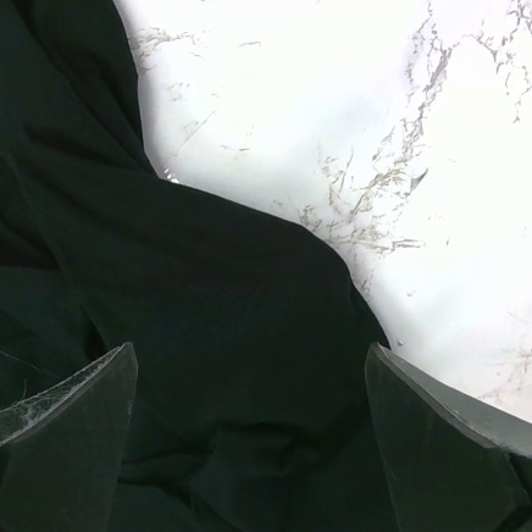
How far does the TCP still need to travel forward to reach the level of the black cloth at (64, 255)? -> Ignoring sideways offset, the black cloth at (64, 255) is ahead of the fingertips along the gripper's pointing direction by 99 millimetres.
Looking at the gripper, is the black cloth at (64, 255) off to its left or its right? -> Measured against the claw, the black cloth at (64, 255) lies left.
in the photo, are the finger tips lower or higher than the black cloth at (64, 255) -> The finger tips are lower in the photo.
